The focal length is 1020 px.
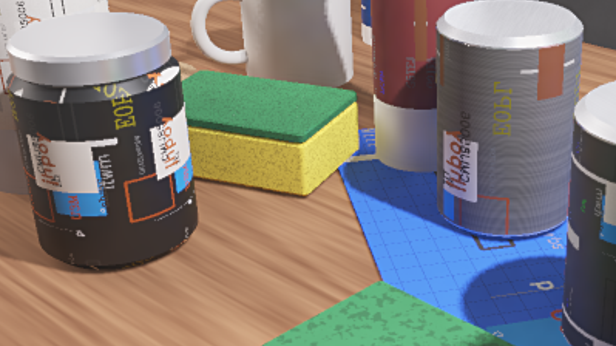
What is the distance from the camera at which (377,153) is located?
2.045ft

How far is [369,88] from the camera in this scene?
0.739 m

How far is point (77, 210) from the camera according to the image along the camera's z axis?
507 mm

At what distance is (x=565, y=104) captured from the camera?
1.625ft

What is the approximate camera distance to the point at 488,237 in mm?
523

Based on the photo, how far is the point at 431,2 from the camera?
1.832 feet

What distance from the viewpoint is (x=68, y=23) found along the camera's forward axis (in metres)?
0.525
